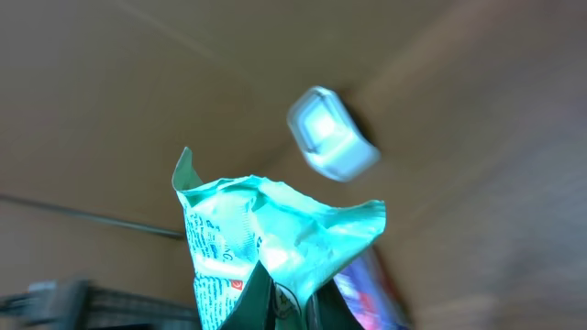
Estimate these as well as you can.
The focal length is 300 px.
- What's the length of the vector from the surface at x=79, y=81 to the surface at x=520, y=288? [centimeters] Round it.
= 66
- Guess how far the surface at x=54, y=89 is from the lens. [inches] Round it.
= 20
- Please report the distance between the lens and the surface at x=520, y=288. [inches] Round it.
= 10
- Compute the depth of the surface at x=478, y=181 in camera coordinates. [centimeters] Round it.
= 32
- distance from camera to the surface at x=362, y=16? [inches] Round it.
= 18
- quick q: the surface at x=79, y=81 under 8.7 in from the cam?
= no
